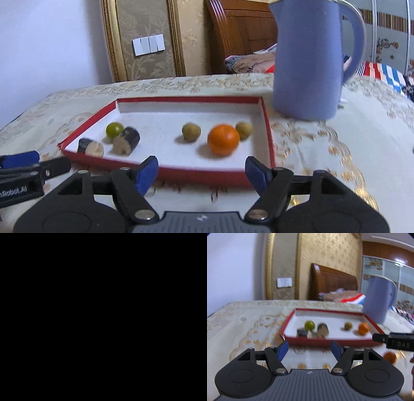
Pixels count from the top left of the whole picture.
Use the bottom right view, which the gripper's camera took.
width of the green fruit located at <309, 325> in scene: 3 centimeters
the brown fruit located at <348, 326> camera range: 32 centimeters
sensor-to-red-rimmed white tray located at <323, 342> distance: 24 centimeters
